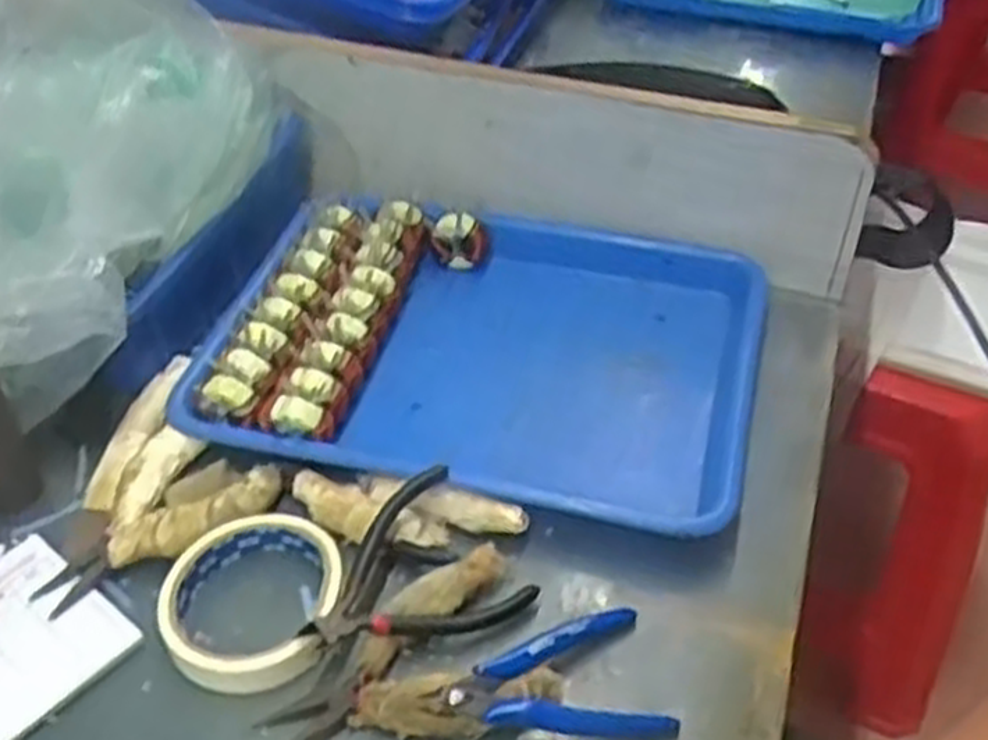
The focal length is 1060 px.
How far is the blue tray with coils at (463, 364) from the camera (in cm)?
66.7
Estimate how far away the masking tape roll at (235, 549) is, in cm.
53.6
